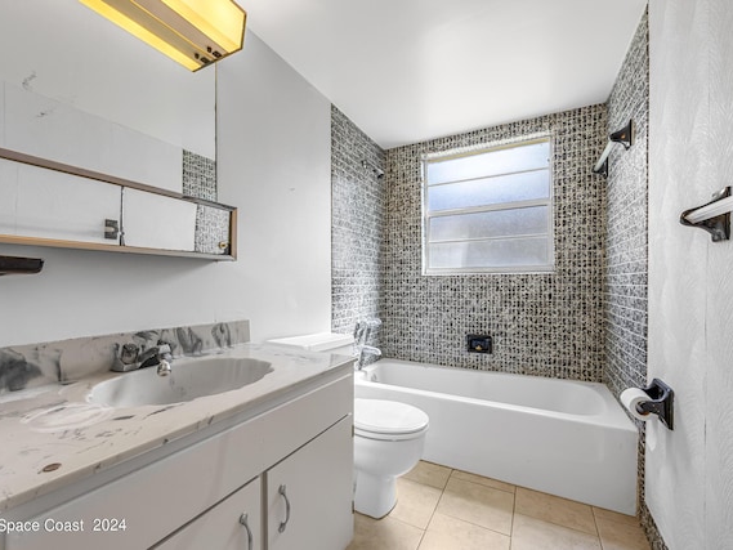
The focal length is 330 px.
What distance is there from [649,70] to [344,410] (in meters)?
1.87

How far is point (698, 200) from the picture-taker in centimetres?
96

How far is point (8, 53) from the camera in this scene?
33.1 inches

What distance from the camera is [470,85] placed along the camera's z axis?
6.80 feet

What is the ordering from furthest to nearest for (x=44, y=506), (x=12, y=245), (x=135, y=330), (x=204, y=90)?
(x=204, y=90)
(x=135, y=330)
(x=12, y=245)
(x=44, y=506)

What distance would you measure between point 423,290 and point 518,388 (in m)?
1.03

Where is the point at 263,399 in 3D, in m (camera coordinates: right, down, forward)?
(-0.27, 0.33, 0.85)

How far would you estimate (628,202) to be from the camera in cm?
179

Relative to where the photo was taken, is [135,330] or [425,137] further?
[425,137]

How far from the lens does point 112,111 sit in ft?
3.50

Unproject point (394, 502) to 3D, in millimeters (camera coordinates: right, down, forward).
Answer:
(137, 1121, 1615)

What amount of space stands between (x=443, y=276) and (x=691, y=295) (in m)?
1.82

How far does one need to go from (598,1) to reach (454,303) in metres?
1.94

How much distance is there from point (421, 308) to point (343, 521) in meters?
1.86

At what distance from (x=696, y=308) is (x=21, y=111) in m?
1.95

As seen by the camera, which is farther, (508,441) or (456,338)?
(456,338)

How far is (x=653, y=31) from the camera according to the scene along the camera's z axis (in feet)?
4.40

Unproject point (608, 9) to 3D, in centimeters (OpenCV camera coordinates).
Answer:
(110, -121, 152)

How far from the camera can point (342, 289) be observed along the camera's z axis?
2374 mm

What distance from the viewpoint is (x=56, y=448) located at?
55 cm

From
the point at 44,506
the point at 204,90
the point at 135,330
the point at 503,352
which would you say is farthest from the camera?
the point at 503,352

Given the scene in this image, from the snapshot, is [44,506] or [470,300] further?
[470,300]

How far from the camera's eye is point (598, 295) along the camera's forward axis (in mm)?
2316
